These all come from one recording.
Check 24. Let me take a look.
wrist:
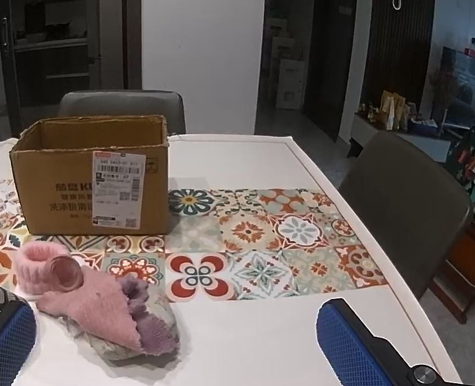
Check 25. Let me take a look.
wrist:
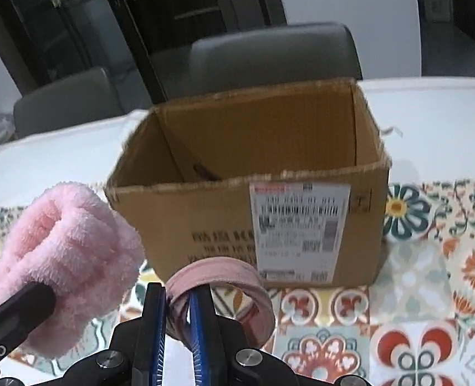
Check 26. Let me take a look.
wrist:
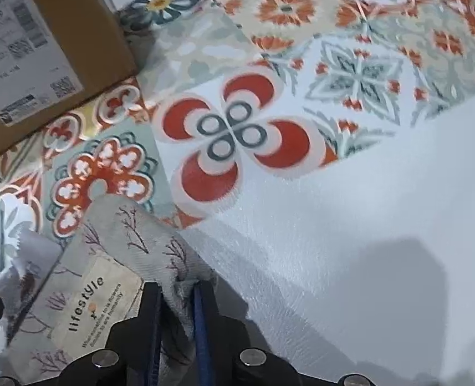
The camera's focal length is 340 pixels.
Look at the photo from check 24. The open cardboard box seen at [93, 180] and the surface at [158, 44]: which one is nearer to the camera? open cardboard box seen at [93, 180]
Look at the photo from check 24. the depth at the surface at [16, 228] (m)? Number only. 0.488
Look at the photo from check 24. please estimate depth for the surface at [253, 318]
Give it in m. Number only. 0.405
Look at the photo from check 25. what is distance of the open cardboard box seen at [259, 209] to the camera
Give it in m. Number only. 0.260
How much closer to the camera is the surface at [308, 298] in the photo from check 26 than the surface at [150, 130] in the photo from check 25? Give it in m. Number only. 0.221
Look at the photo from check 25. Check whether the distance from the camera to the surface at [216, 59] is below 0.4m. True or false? False.
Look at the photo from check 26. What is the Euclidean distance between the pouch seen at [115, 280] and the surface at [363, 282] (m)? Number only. 0.111
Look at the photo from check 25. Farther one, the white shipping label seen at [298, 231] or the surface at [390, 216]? surface at [390, 216]
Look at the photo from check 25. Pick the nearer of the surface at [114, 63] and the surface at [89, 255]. surface at [89, 255]
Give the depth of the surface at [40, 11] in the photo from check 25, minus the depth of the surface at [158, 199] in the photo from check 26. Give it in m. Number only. 1.259
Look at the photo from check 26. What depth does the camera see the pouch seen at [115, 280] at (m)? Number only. 0.135
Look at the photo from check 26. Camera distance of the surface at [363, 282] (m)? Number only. 0.146
